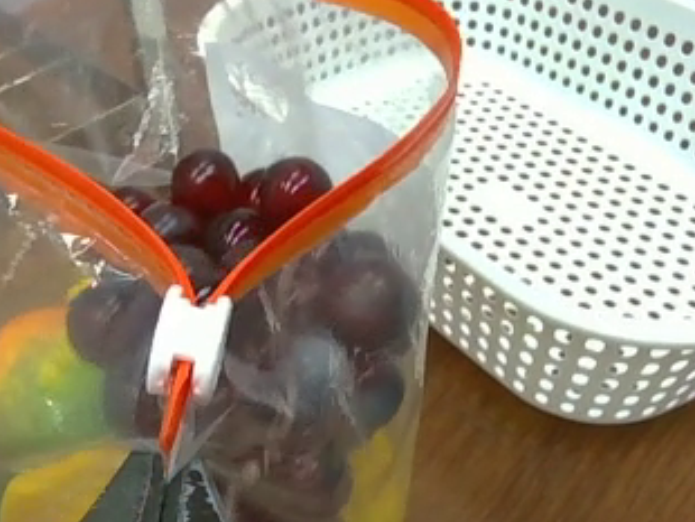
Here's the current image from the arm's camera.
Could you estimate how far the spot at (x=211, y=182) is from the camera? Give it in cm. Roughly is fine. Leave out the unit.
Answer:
25
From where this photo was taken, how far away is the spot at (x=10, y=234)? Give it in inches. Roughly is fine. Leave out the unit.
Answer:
6
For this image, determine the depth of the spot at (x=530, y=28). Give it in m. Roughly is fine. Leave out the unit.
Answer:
0.60
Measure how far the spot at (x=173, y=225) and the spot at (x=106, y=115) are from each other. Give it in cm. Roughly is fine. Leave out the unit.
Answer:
5
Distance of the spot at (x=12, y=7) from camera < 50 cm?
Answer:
Yes.
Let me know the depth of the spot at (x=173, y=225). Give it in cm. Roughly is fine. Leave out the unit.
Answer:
24
